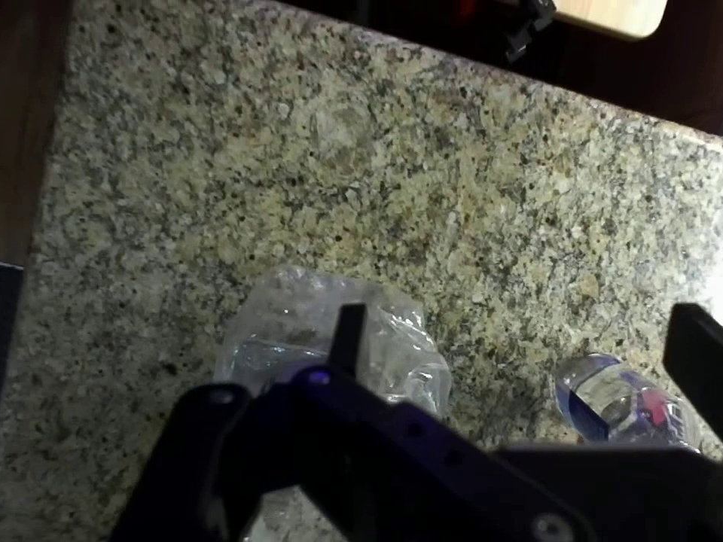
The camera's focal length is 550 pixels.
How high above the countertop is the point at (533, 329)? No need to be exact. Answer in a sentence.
Its height is 0 inches.
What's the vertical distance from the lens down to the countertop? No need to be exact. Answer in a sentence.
It's 19 inches up.
